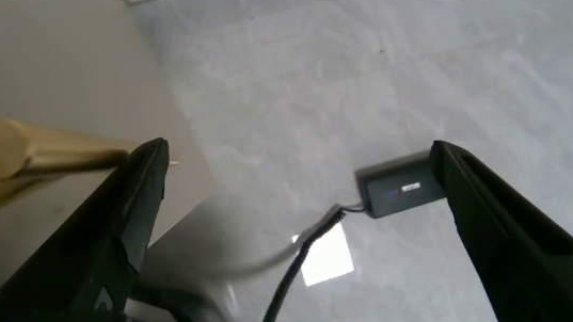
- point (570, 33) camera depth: 817 millimeters
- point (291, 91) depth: 764 millimeters
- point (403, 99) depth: 787 millimeters
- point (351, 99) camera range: 777 millimeters
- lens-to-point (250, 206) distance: 752 millimeters
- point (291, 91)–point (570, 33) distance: 661 millimeters
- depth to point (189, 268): 741 millimeters
